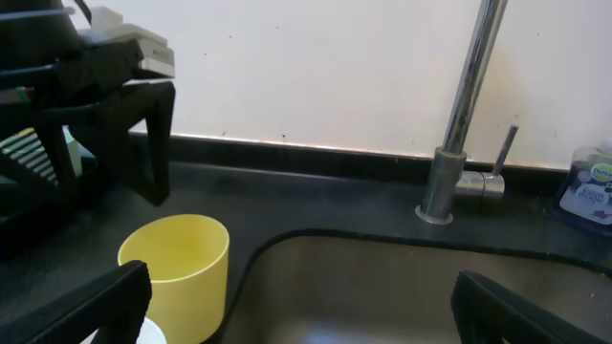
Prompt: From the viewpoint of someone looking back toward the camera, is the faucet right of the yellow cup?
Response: no

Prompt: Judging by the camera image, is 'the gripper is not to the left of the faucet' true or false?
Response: false

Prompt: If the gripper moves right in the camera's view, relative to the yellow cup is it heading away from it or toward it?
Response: away from it

